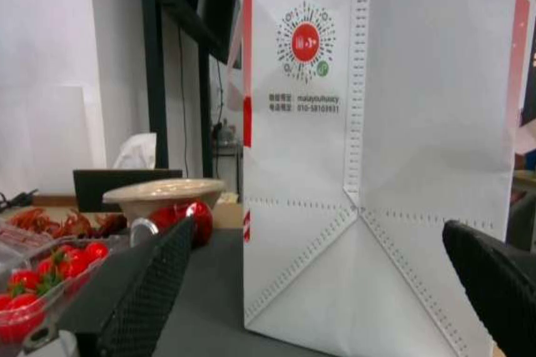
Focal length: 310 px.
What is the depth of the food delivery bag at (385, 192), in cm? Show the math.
Physical size: about 19.5 cm
Opposite edges: (243, 192), (510, 192)
Size in pixels = 510 - 243 = 267 px
Depth = focal length * physical size / size in pixels = 310 * 19.5 / 267 = 22.6 cm
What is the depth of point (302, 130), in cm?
24.2
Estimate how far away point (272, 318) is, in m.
0.27
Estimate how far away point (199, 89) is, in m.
1.42
